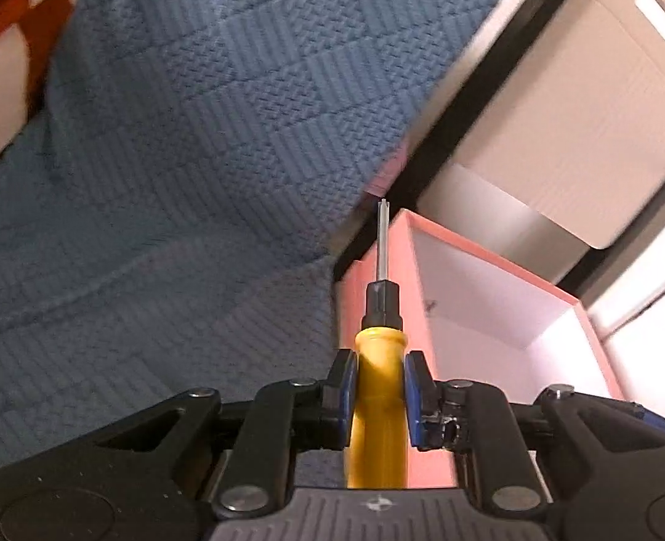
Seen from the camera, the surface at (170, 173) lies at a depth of 44.8 cm.
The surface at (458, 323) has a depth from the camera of 59.3 cm.
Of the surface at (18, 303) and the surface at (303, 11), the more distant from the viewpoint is the surface at (303, 11).
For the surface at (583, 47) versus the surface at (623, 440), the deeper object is the surface at (583, 47).
